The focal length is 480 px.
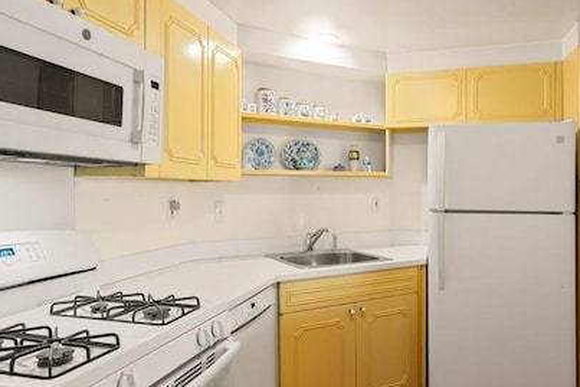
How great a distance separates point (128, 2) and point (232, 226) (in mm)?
1391

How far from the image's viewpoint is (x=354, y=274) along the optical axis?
7.98ft

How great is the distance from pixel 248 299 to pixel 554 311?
1.62m

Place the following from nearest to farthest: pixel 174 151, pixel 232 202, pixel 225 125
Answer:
pixel 174 151 → pixel 225 125 → pixel 232 202

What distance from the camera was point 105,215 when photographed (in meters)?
2.04

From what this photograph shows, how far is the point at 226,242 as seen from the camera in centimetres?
277

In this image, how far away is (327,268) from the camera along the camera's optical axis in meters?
2.34

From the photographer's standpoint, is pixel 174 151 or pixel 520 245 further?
pixel 520 245

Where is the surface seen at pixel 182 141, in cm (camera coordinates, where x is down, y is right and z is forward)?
(-21, -44, 202)

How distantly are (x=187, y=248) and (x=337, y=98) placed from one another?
1.45 m

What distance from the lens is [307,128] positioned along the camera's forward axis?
3090mm

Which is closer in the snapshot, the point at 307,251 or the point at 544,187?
the point at 544,187

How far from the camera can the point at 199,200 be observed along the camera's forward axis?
8.68 ft

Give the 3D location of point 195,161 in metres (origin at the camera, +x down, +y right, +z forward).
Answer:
(-0.14, -0.41, 2.12)

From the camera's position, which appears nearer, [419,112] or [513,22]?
[513,22]

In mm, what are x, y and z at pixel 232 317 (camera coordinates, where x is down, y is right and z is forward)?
(454, -208, 1745)

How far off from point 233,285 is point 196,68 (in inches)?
37.7

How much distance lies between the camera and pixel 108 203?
2054mm

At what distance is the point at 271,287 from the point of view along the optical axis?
215 centimetres

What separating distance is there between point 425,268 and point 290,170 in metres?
1.01

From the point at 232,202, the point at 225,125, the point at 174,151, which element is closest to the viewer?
the point at 174,151

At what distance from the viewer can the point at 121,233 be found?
6.97ft

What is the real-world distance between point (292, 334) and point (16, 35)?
63.8 inches
